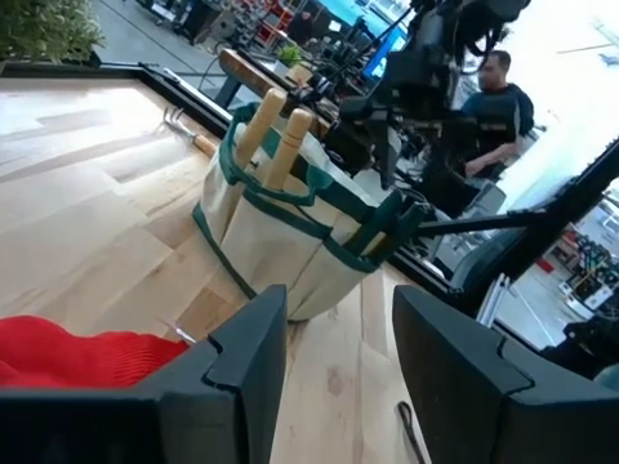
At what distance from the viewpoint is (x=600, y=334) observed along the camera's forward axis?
0.850m

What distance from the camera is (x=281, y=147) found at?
36.0 cm

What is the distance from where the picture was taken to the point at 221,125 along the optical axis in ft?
2.554

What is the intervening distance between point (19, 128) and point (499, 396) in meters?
0.499

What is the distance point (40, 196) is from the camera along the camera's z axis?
0.357 m

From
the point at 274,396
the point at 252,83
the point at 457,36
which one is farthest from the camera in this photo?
the point at 252,83

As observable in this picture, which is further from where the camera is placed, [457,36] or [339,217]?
[457,36]

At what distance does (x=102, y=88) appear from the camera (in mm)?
625

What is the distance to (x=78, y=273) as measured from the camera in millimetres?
317

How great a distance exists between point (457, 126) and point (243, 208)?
0.789ft

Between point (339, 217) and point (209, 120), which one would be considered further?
point (209, 120)

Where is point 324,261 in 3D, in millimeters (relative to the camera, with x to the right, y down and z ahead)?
(13, 27, 388)

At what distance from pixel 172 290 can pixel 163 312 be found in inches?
1.27

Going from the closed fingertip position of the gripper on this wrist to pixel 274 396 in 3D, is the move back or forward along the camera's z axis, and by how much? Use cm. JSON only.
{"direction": "back", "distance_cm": 2.4}

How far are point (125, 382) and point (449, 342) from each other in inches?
7.11

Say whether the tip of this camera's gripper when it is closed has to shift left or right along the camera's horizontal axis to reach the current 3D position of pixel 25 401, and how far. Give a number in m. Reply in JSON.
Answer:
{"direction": "left", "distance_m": 0.032}

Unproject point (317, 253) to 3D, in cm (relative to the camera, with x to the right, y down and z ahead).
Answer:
(0.7, 2.0, 38.6)

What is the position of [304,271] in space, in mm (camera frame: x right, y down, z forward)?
(-5, 37, 397)

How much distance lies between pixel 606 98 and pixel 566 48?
0.632m

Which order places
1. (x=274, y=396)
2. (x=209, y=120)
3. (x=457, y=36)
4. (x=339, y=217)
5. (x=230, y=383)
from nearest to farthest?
(x=230, y=383), (x=274, y=396), (x=339, y=217), (x=457, y=36), (x=209, y=120)

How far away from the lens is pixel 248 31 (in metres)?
3.841

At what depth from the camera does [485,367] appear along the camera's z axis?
0.209 ft

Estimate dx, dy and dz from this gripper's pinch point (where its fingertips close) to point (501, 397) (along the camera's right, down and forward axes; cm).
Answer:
(1.9, 0.3, -5.1)

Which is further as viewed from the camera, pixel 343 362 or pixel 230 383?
pixel 343 362

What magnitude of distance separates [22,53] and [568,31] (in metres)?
5.100

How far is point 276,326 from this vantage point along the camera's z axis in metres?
0.083

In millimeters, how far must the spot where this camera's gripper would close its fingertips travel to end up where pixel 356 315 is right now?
453
